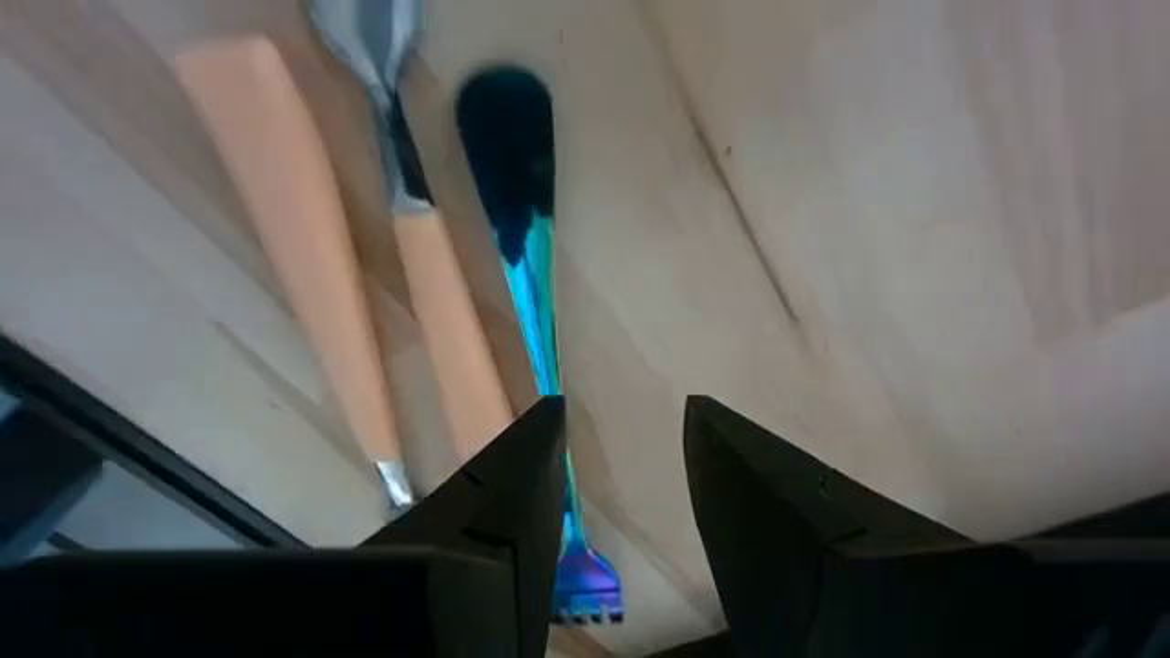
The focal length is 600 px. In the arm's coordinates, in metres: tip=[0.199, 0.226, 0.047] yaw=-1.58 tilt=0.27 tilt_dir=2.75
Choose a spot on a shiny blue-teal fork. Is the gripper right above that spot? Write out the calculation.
Shiny blue-teal fork: at (527, 291)
Where the gripper would land: (647, 288)
Offset right in the picture ≈ -0.028 m
Offset up in the picture ≈ 0.004 m
Picture right, in the arm's axes = (cos(yaw), sin(yaw)) = (cos(-1.58), sin(-1.58)) = (-0.009, -1.000)
Picture up, in the arm's axes = (-sin(yaw), cos(yaw)) = (1.000, -0.009)
Move = offset right × picture right + offset up × picture up = -0.028 × (-0.009, -1.000) + 0.004 × (1.000, -0.009) = (0.004, 0.028) m
New position = tip + move = (0.199, 0.226) + (0.004, 0.028) = (0.203, 0.254) m
Length of the move = √(0.004² + 0.028²) = 0.028 m
Lined up (within 0.02 m)? 0.028 ≥ 0.02, so no
